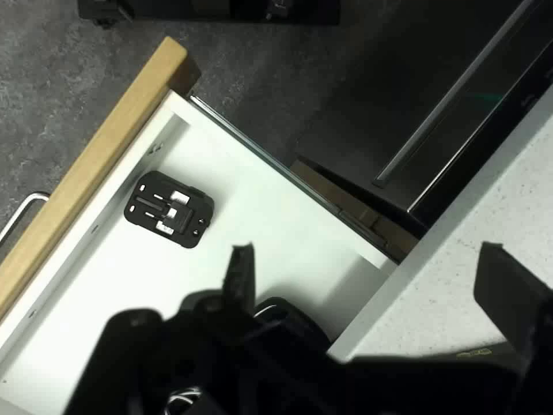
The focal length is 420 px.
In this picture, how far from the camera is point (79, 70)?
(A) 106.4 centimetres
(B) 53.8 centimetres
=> (A)
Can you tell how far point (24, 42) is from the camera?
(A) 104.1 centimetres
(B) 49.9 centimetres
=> (A)
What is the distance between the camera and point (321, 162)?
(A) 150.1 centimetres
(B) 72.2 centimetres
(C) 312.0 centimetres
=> (B)
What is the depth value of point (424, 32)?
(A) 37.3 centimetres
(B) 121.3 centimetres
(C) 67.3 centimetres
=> (C)
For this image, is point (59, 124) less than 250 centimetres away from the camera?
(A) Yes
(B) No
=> (A)
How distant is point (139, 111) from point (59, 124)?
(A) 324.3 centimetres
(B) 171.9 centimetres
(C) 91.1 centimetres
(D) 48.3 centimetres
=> (C)
